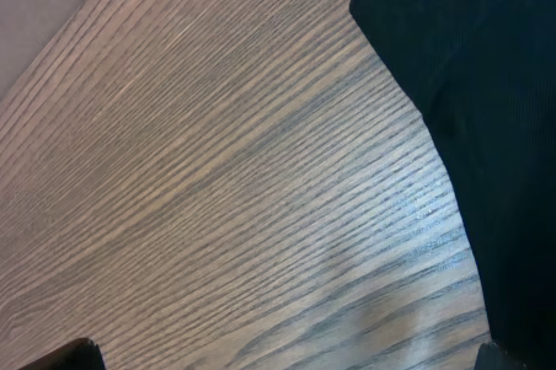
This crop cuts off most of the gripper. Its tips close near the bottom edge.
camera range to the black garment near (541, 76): 147 mm
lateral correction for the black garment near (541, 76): Right 94 mm
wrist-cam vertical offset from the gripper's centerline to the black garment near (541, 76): Up 57 mm
